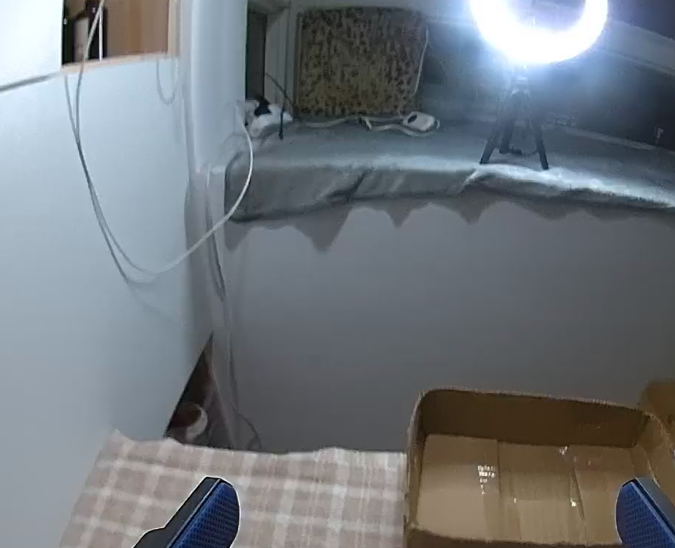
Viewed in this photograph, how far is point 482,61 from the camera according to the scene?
122.8 centimetres

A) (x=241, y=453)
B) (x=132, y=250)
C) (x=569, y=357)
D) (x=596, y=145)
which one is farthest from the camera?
(x=596, y=145)

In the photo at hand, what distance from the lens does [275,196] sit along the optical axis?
0.748 meters

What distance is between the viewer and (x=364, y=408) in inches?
37.11

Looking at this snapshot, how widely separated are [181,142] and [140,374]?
1.194ft

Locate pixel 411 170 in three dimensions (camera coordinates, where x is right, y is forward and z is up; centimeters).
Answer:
(11.3, 70.8, 16.8)

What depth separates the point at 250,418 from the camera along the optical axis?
988 millimetres

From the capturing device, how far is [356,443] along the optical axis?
99.0cm

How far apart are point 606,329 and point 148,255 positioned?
0.846 meters

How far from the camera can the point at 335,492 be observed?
1.294 ft

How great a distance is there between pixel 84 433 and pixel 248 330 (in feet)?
1.538

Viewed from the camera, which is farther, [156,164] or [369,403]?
[369,403]

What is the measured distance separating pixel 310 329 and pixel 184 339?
245 millimetres

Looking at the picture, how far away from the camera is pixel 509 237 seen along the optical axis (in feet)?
2.438

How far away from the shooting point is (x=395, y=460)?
0.431 m

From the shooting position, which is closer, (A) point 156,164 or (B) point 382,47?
(A) point 156,164

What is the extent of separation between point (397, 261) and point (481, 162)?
9.02 inches

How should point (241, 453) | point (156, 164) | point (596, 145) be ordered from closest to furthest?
point (241, 453) → point (156, 164) → point (596, 145)

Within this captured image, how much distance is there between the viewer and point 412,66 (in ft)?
4.075

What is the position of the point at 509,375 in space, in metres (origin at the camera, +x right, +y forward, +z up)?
(0.352, 0.870, -0.205)

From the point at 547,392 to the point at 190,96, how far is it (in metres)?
0.915

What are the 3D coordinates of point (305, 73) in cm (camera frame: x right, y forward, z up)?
(-11.8, 127.9, 60.6)

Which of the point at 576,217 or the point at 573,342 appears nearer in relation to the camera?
the point at 576,217
